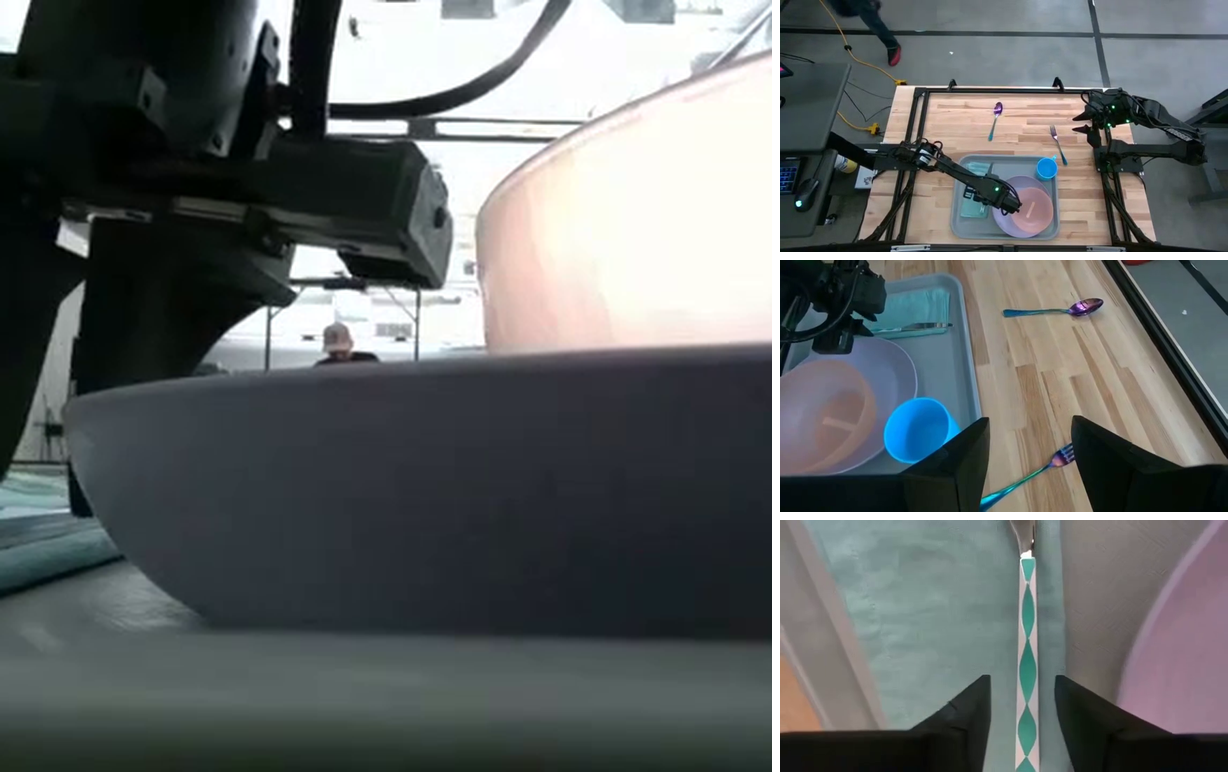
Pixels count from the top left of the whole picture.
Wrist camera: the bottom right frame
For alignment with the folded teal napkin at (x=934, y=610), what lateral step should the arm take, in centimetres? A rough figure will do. left: 5 centimetres
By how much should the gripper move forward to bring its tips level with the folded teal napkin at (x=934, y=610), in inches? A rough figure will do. 1 inch
